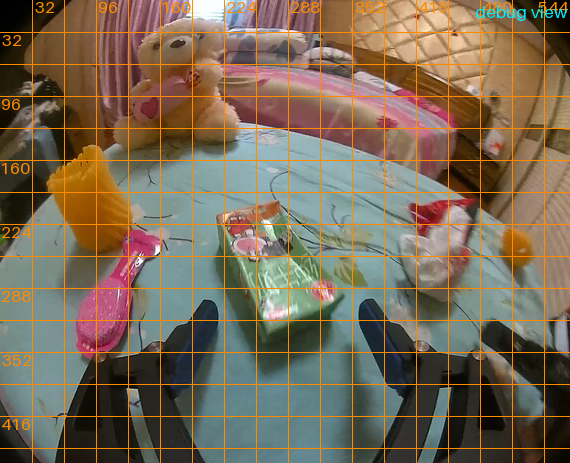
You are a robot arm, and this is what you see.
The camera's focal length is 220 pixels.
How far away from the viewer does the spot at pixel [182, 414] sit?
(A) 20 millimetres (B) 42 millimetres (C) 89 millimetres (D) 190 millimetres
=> C
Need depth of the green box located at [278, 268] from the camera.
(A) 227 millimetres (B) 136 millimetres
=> B
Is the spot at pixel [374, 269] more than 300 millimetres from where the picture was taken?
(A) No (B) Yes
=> A
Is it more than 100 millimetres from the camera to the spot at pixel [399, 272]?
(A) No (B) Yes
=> B
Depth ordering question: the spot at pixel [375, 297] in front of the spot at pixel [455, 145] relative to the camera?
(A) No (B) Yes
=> B
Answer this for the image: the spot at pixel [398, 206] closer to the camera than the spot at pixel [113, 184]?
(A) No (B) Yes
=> A
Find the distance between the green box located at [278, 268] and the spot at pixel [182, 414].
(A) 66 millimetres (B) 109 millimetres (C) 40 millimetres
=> B
